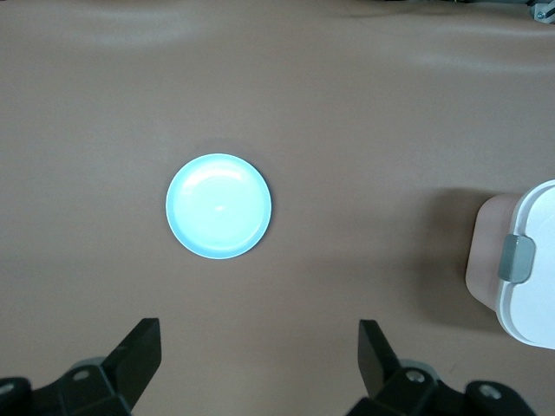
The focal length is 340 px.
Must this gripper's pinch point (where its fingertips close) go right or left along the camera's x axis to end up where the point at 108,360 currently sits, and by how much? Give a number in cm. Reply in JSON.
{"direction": "left", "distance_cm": 5.0}

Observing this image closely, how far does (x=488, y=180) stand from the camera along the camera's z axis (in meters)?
0.607

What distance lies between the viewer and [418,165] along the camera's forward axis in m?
0.605

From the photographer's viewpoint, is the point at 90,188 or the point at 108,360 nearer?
the point at 108,360

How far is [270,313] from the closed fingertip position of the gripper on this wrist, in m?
0.472

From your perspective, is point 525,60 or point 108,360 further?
point 525,60

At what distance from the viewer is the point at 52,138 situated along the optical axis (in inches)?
23.64

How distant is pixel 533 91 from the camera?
596 millimetres

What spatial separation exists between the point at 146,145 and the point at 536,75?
70.8 centimetres

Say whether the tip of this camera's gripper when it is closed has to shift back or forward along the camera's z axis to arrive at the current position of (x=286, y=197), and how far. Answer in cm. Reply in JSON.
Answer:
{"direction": "forward", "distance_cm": 44.3}

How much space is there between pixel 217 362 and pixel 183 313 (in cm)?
11.3

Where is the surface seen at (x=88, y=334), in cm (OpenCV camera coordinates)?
(-35.9, 22.9, 62.2)

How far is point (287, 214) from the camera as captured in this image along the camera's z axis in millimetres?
610

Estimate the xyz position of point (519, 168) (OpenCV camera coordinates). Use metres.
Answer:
(0.435, -0.078, 0.605)

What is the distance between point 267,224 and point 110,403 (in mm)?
511

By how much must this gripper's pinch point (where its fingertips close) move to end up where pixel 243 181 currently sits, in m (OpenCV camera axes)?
(-0.056, -0.116, 0.437)

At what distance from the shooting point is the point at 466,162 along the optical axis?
0.605m

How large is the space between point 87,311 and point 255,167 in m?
0.411

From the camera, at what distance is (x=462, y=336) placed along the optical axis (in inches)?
24.52

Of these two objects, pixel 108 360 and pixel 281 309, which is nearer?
pixel 108 360

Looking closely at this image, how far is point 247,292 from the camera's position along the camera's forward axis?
61.8 centimetres

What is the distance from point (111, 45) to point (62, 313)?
1.629 feet

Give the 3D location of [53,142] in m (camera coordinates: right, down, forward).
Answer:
(-0.410, -0.125, 0.601)

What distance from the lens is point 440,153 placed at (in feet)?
1.980
